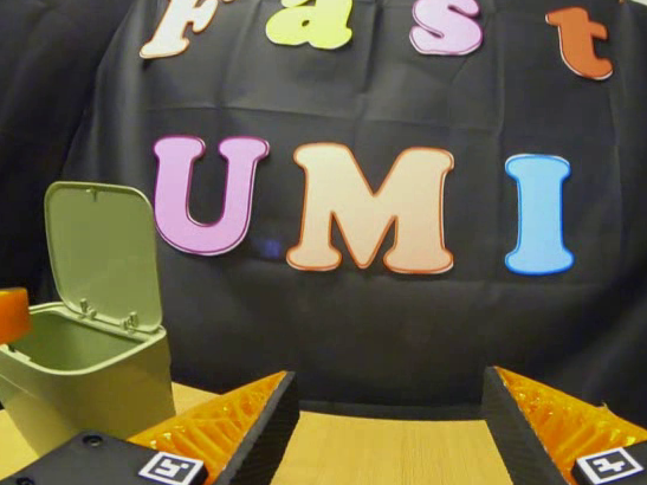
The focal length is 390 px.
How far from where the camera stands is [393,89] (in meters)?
0.828

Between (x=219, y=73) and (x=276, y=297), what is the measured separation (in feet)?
2.096

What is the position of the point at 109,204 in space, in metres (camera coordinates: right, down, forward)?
(-0.231, -0.043, 0.370)

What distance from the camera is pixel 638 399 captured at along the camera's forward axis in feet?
2.429

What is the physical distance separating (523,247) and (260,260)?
22.52 inches

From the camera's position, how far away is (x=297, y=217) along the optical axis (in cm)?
82.2

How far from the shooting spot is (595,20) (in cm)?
78.2

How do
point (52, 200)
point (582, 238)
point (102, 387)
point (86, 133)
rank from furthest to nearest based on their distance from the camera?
point (86, 133)
point (582, 238)
point (52, 200)
point (102, 387)

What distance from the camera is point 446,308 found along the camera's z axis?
781 millimetres

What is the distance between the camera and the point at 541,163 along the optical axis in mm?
776

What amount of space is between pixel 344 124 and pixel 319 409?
0.735 meters

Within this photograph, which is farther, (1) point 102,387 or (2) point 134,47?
(2) point 134,47

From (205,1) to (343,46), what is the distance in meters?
0.506

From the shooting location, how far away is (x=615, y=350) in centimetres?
74.6

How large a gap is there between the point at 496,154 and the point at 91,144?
40.79 inches

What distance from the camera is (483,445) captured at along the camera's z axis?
512mm

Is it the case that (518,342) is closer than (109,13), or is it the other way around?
(518,342)

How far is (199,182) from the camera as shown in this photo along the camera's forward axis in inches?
33.84

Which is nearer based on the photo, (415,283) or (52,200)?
(52,200)

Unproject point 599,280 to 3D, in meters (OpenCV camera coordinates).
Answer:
(0.637, 0.109, 0.743)

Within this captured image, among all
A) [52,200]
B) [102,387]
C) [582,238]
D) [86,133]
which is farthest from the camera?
[86,133]

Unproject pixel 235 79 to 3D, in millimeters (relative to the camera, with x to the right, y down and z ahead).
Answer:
(-231, -452, 879)

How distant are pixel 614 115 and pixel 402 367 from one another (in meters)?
0.897
